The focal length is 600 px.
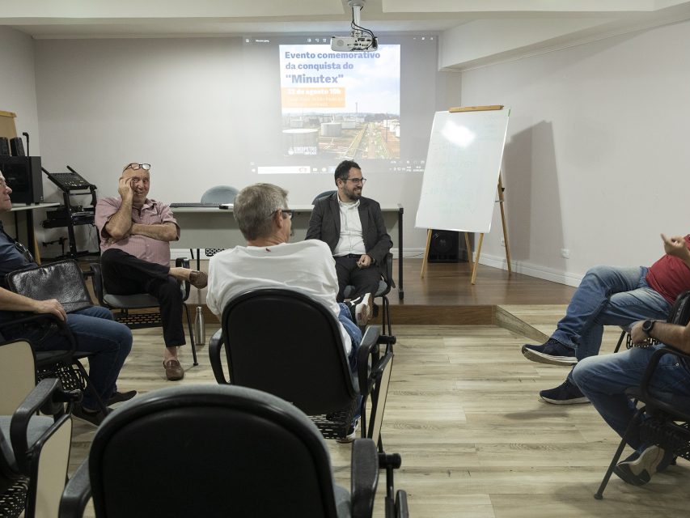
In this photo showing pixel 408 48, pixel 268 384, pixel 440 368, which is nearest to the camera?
pixel 268 384

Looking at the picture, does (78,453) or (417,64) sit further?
(417,64)

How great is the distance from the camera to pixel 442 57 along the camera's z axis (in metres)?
6.98

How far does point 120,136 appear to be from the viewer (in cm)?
730

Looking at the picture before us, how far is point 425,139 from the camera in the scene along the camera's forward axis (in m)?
7.19

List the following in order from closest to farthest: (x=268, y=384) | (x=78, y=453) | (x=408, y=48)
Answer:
(x=268, y=384) < (x=78, y=453) < (x=408, y=48)

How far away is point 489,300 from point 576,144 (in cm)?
181

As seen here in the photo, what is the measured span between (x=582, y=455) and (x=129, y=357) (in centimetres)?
289

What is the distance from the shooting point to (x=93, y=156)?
24.1ft

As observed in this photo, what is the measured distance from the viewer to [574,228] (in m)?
5.58

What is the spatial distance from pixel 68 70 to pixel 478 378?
625 centimetres

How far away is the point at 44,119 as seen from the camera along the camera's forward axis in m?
7.33

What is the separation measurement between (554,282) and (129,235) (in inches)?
157

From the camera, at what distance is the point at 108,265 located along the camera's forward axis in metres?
3.57

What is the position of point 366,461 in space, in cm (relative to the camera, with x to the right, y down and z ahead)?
(4, 39, 115)

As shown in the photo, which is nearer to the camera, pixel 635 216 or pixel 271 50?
pixel 635 216

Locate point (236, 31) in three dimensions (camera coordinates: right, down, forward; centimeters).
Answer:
(-125, -263, 697)

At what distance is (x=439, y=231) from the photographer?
267 inches

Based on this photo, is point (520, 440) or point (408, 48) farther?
point (408, 48)

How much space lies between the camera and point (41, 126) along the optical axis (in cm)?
736

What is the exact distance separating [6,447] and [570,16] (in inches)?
187

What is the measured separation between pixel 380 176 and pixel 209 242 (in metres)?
2.69

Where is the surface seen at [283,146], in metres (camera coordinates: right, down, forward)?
(-0.74, -1.35, 7.24)
